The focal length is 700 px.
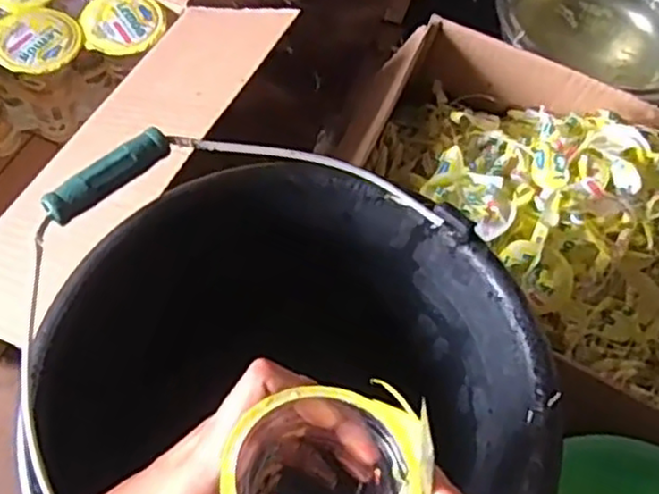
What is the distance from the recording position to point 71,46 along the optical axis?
588 millimetres

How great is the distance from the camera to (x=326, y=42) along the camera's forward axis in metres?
0.79

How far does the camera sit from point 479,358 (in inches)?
17.53

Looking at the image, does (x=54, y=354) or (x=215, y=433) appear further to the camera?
(x=54, y=354)

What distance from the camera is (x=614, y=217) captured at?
1.904 feet

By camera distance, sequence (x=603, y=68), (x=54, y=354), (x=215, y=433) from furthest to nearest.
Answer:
1. (x=603, y=68)
2. (x=54, y=354)
3. (x=215, y=433)

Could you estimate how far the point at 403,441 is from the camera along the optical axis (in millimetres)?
282

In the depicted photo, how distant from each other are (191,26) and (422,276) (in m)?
0.30

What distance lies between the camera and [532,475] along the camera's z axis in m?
0.37

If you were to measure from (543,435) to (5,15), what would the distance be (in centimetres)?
54.3

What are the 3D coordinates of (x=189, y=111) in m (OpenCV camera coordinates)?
(-0.106, -0.102, 0.513)

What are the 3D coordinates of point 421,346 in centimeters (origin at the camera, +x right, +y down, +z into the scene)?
(6.1, 6.7, 49.7)

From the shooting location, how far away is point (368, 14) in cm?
82.5

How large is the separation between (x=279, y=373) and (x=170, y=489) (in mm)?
63

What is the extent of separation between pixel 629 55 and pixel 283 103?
0.39 metres

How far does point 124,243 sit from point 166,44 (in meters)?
0.26

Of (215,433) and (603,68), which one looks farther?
(603,68)

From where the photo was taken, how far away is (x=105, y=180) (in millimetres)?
372

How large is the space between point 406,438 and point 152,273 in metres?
0.20

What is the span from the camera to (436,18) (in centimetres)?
63.8

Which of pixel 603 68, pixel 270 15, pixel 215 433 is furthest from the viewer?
pixel 603 68

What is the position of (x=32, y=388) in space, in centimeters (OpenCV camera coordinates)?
(-15.3, 7.2, 35.1)
